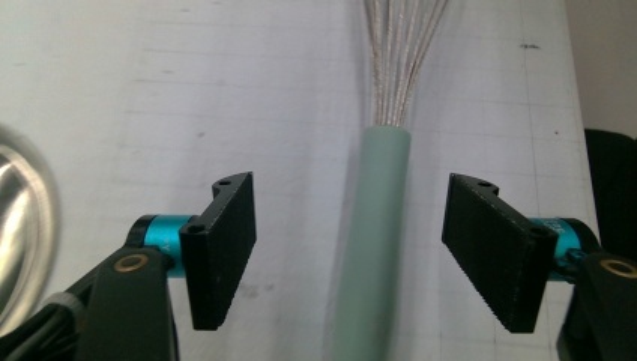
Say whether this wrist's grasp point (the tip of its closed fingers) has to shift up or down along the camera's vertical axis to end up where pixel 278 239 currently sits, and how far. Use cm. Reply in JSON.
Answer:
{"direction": "down", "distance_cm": 2.1}

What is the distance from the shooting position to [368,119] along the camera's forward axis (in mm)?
172

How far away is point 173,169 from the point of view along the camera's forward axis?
0.169 m

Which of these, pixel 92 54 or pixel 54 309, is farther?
pixel 92 54

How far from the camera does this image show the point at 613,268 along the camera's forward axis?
0.065 meters

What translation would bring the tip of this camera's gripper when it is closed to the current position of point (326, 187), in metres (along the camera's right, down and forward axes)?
(-0.006, -0.004, 0.050)

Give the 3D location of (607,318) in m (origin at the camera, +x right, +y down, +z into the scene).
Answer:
(0.047, 0.023, 0.053)

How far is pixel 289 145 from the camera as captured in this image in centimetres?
17.0

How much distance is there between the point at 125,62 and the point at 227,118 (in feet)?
0.236

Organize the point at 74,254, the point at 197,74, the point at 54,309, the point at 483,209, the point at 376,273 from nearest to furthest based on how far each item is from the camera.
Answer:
the point at 54,309 → the point at 483,209 → the point at 376,273 → the point at 74,254 → the point at 197,74

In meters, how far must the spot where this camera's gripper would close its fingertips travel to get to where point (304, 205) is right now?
0.051

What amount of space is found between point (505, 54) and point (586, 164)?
7.1cm

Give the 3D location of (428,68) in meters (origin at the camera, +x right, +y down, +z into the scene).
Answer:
(0.061, -0.062, 0.179)

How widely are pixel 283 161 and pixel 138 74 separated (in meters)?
0.099

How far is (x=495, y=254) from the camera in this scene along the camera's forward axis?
0.262 ft

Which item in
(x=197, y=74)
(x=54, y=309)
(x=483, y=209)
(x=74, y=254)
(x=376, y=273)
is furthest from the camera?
(x=197, y=74)

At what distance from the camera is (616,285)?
0.060m

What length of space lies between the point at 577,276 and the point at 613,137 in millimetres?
297

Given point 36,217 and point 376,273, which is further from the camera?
point 36,217

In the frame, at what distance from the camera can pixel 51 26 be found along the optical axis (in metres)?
0.194

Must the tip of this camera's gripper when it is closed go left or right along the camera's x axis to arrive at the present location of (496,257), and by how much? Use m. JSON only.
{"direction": "right", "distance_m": 0.034}

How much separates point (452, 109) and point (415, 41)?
0.148 feet

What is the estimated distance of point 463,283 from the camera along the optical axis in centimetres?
15.0

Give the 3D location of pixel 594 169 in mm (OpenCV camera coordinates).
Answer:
(228, -9, 268)

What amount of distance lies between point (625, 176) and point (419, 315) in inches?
9.54

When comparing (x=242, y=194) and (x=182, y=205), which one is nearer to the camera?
(x=242, y=194)

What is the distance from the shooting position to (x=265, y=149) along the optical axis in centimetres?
17.0
